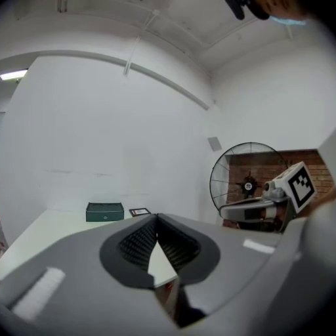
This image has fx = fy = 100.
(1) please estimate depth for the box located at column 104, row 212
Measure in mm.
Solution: Around 482 millimetres
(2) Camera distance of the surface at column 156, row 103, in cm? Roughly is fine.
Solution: Around 86 centimetres
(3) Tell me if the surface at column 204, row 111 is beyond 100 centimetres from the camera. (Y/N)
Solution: Y
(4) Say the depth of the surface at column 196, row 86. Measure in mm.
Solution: Around 1184 millimetres
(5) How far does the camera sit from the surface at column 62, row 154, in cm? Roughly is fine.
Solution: Around 42 centimetres
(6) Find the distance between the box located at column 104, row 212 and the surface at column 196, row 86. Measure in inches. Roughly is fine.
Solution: Around 70 inches
